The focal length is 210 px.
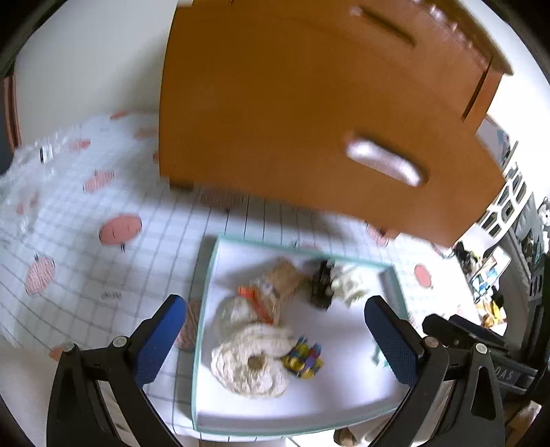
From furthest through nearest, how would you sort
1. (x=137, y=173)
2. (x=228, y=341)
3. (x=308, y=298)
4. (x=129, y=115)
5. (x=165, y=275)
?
(x=129, y=115), (x=137, y=173), (x=308, y=298), (x=165, y=275), (x=228, y=341)

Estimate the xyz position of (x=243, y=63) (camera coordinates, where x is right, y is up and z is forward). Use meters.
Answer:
(-0.018, 0.103, 0.094)

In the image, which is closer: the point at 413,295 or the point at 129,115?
the point at 413,295

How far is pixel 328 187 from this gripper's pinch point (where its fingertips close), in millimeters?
95

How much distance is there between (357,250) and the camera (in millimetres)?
360

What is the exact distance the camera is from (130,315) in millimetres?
184

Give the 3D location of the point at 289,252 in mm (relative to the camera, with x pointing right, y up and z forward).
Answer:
(21, -23, 286)

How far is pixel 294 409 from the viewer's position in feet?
0.563

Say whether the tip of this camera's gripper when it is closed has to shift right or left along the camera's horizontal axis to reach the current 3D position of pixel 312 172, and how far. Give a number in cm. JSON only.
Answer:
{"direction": "right", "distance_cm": 3.0}

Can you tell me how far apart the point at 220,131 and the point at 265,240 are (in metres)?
0.202

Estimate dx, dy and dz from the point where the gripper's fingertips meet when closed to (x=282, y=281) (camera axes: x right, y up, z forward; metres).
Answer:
(0.010, -0.017, 0.106)

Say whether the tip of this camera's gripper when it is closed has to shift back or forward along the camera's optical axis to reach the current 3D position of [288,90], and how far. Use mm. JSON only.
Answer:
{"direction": "back", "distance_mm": 21}

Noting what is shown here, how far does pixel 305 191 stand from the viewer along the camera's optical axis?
0.172 m

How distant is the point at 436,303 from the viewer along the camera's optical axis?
336mm

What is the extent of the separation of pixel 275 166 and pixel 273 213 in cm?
20.4

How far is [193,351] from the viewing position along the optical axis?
0.184 meters

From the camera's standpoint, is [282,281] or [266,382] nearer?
[266,382]

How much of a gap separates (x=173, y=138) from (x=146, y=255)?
0.169 metres

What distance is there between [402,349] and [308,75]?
0.151m

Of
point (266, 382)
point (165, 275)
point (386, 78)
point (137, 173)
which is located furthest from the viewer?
point (137, 173)

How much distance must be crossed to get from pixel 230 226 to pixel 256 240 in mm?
63

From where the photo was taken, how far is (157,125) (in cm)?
45.6

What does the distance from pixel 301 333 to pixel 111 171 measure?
0.434 meters

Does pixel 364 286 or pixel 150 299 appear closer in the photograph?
pixel 150 299

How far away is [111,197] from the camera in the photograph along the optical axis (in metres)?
0.274

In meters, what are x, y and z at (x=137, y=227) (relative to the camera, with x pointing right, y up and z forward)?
(-0.198, 0.012, 0.259)

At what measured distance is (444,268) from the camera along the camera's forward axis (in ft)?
1.392
